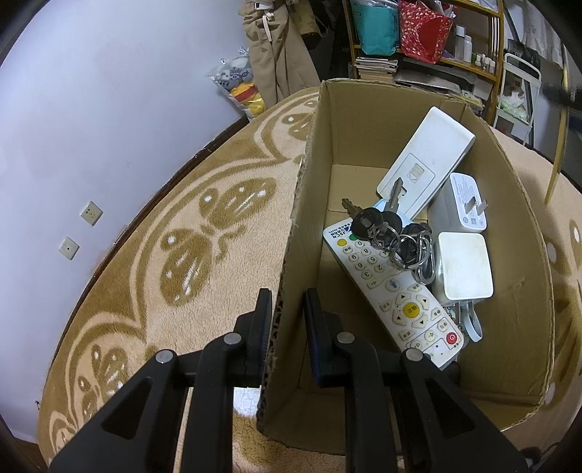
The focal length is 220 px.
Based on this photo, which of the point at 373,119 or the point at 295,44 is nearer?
the point at 373,119

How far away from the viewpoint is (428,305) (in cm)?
12.3

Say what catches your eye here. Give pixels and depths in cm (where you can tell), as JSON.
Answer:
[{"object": "white wall", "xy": [109, 109]}, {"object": "white remote control", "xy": [393, 291], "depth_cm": 13.8}, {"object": "beige patterned carpet", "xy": [204, 233], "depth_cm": 26.4}, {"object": "open cardboard box", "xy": [302, 204], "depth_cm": 10.4}]

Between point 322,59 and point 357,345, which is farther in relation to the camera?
point 322,59

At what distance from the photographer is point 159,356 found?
2.46 inches

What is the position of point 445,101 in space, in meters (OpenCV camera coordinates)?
(0.144, -0.125, 0.139)

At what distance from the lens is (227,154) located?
35.3 cm

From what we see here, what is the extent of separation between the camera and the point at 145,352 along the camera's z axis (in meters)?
0.19

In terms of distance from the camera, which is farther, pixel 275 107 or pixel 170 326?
pixel 275 107

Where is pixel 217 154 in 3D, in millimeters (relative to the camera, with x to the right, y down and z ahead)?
(-124, -146, 362)

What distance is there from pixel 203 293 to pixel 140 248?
0.15 m

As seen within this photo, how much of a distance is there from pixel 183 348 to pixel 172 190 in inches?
10.03

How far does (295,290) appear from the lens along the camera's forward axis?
102 mm

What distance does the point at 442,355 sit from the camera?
9.7 centimetres

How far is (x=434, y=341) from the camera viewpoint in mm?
105

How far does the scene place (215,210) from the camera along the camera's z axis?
11.10 inches

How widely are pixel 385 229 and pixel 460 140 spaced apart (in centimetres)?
10.6

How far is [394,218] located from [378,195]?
0.07 m
